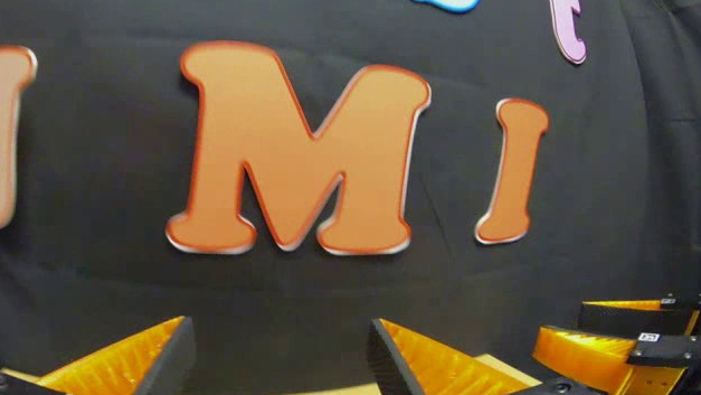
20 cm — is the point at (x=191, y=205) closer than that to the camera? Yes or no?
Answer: no
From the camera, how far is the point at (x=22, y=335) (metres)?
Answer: around 0.382 m
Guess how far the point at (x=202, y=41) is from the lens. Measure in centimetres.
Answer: around 40.2 cm
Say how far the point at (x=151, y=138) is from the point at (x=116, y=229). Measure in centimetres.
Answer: around 15.7 cm
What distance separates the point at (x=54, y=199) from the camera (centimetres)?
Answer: around 36.8 cm
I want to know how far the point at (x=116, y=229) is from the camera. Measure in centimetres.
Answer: around 42.0 cm
